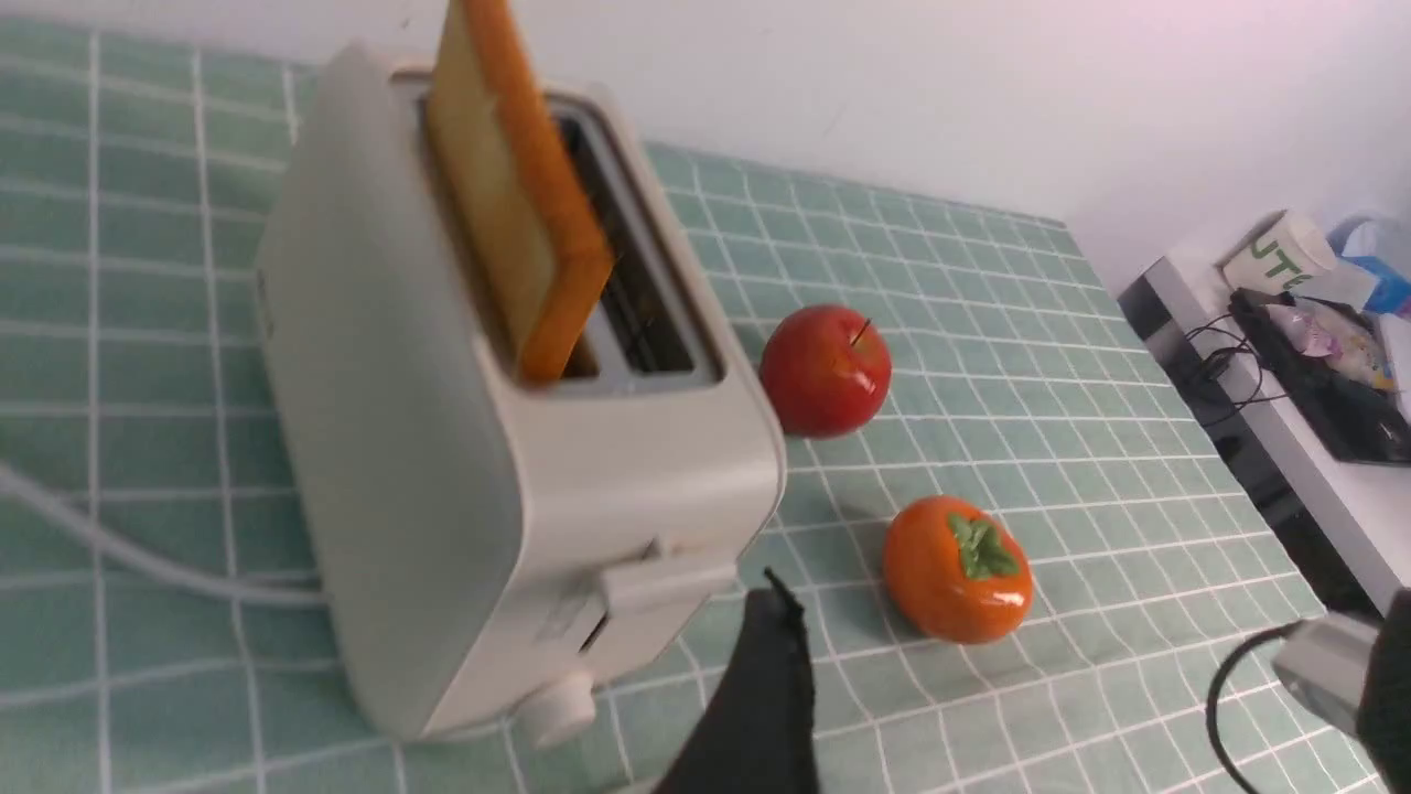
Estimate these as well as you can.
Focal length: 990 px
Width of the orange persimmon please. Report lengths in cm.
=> 8.9
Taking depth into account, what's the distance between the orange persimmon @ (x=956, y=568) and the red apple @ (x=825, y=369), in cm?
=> 13.4
